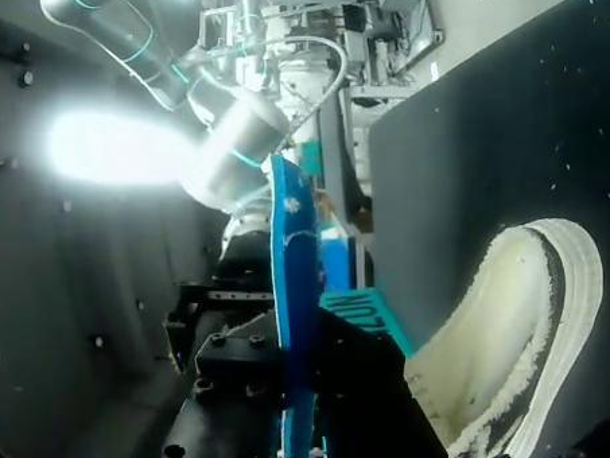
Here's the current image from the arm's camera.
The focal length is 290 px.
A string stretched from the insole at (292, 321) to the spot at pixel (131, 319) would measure 3.74 metres.
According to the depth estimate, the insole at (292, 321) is 0.08 metres from the camera.
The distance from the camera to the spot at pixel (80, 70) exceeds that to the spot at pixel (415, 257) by 1.48 metres.
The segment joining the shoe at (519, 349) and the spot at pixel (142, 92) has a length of 4.26 metres.
